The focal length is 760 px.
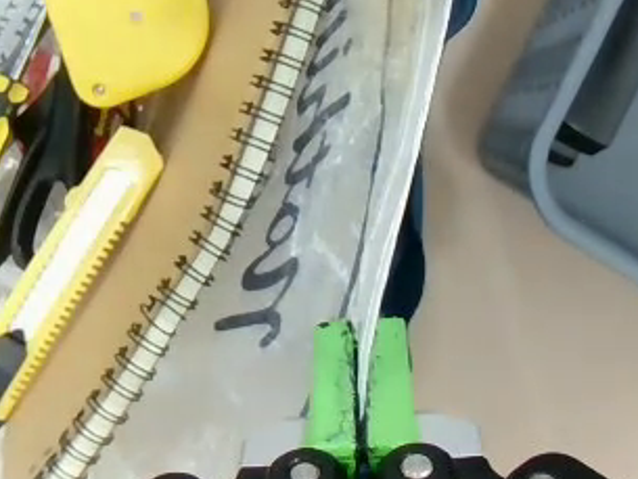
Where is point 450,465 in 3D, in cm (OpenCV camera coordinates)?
(1.9, 3.2, 10.3)

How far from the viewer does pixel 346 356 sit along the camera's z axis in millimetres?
133

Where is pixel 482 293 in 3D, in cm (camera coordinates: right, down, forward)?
(8.3, 2.8, 37.8)

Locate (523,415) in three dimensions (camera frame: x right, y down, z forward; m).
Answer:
(0.111, 0.096, 0.391)

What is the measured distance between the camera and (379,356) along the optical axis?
131 millimetres

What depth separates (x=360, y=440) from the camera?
0.12 m

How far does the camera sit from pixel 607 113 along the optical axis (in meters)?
0.33

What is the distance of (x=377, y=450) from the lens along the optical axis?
0.11 m

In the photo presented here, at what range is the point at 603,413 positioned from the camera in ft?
1.30

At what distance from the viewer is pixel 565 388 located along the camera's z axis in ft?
1.29

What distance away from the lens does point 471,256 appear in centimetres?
37.5

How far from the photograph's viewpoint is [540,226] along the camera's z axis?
1.236ft
